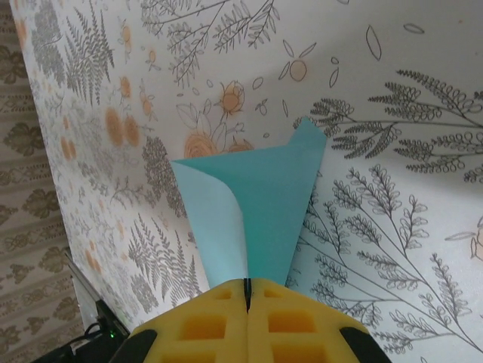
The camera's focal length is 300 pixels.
(1) How far forward must the end effector still travel before its fingertips come level with the blue paper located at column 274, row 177 in centimetres? Reply in plain English.
Solution: Along the tool axis, the blue paper sits beyond the tool tip by 4.2 centimeters.
(2) Up or down from the gripper's aim in the wrist cam: how far to the blue paper in centimetres? Reply in plain English.
Solution: Viewed through the wrist-mounted camera, the blue paper is displaced vertically from the gripper's boresight by 2.1 centimeters up.
(3) I'm aiming for the blue paper: left or right from here? Reply in plain English.
Solution: From the hand's current position, the blue paper is to the right.
